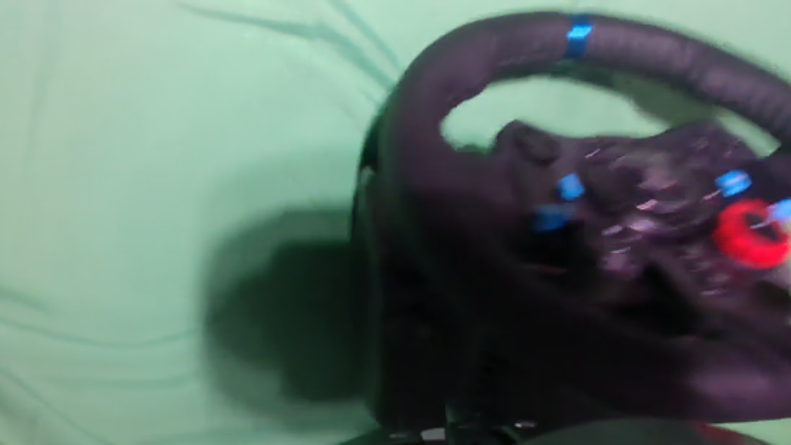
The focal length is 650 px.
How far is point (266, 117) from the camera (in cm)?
45.5
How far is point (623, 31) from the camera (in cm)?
40.0
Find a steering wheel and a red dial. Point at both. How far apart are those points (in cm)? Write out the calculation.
Steering wheel: pixel (717, 370), depth: about 24.6 cm
Red dial: pixel (752, 239), depth: about 30.8 cm
Difference across the image: about 7.2 cm
Depth difference = 30.8 - 24.6 = 6.2 cm
Distance = sqrt(difference across the image^2 + depth difference^2) = sqrt(7.2^2 + 6.2^2) = 9.5 cm
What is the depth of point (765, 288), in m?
0.32
